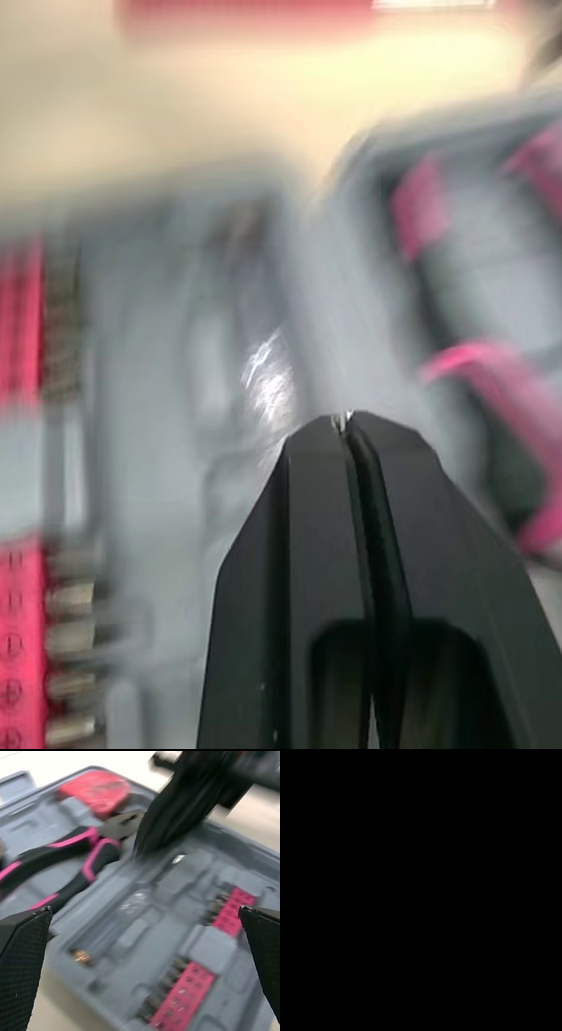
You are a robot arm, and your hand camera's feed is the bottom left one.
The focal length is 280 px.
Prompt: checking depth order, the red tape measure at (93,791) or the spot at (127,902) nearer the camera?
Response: spot at (127,902)

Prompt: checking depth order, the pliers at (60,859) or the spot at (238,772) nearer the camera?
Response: spot at (238,772)

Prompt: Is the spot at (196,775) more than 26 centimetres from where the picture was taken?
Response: No

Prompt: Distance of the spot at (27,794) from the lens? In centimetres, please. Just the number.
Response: 25.1

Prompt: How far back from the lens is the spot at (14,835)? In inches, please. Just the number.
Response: 9.0

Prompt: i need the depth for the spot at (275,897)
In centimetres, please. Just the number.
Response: 22.1

